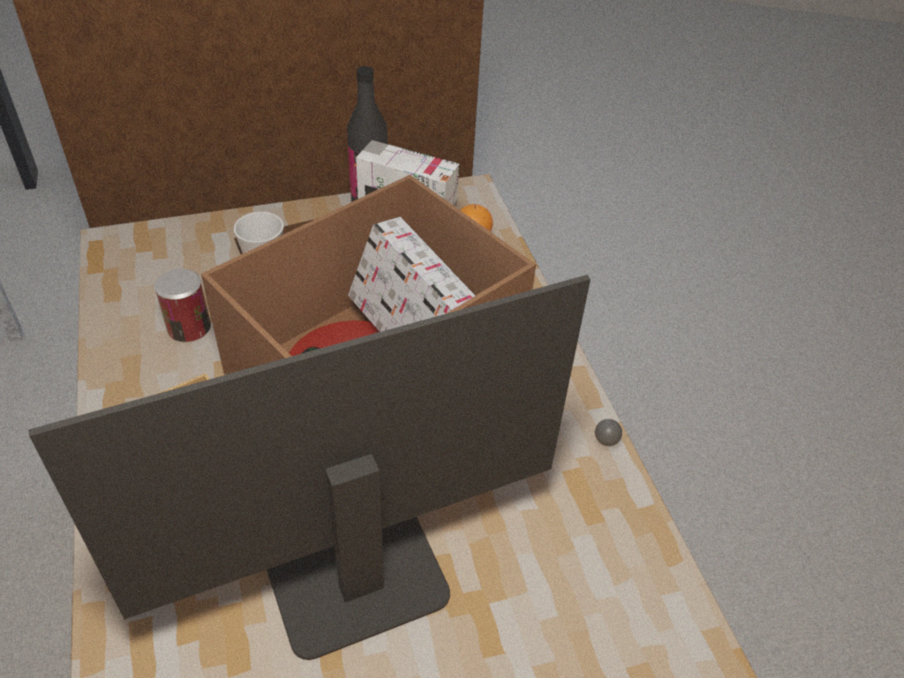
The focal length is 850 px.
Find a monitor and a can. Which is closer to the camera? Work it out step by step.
Monitor: at (318, 464), depth ≈ 94.3 cm
Can: at (183, 305), depth ≈ 139.4 cm
Comparison: 94.3 < 139.4
Closer: monitor
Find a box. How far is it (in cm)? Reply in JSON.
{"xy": [403, 279], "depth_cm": 133.8}
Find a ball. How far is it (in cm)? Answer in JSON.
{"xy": [608, 432], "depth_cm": 131.0}
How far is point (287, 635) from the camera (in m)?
1.097
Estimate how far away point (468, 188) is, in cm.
179.8
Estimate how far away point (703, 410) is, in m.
2.452
